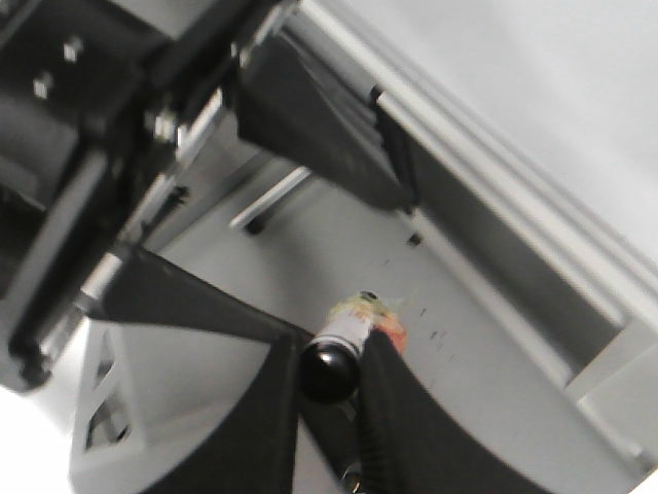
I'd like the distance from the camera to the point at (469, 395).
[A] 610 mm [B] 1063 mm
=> [B] 1063 mm
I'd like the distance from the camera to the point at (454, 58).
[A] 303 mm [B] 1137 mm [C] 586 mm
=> [A] 303 mm
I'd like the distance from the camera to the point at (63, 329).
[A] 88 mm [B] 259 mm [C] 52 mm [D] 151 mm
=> [D] 151 mm
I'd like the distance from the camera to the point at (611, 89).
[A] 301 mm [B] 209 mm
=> [B] 209 mm
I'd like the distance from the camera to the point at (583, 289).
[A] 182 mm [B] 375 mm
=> [B] 375 mm
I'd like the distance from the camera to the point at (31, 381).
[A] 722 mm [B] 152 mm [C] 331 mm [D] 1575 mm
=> [B] 152 mm
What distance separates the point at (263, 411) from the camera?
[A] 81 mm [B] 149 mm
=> [A] 81 mm
